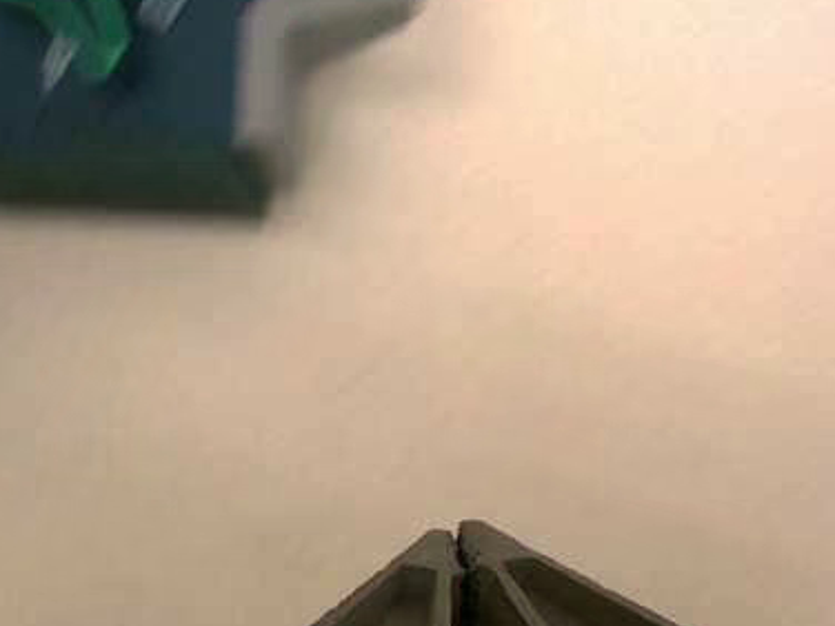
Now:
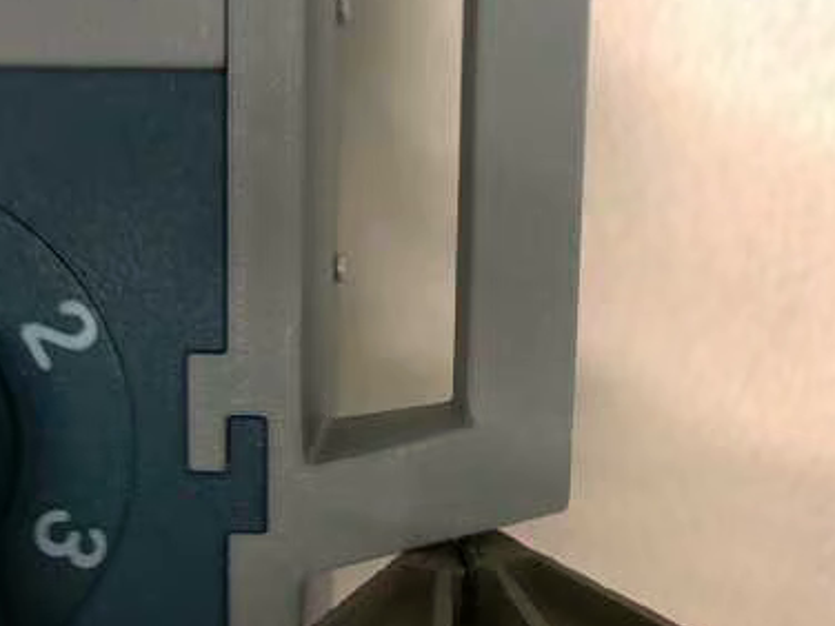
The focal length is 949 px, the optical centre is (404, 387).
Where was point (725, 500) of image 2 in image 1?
[543, 104]
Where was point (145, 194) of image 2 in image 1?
out of view
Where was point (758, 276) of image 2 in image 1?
out of view
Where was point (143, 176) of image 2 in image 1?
out of view
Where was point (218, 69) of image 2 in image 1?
out of view
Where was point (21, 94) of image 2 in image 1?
out of view
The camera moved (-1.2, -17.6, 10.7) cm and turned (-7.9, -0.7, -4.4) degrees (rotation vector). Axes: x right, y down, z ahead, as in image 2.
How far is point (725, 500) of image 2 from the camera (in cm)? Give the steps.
Same point in image 1: (543, 104)
Lens distortion: small
With the camera's turn undone = (543, 104) rotated by (7.9, 0.7, 4.4) degrees = (590, -33)
Parallax in y = -33 - 500 = -533 px
Pixels from centre = -33 - 387 = -420 px
Depth = (focal length * move down - pixels from centre * move ahead) / parallax = (949 * (-17.6) - (-420) * 10.7) / (-533) = (-16702.4 - (-4494)) / (-533) = -12208.4 / (-533) = 22.9 cm
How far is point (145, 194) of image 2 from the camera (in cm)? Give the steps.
Same point in image 1: out of view, so can't triangulate
Depth by eye: about 12.3 cm
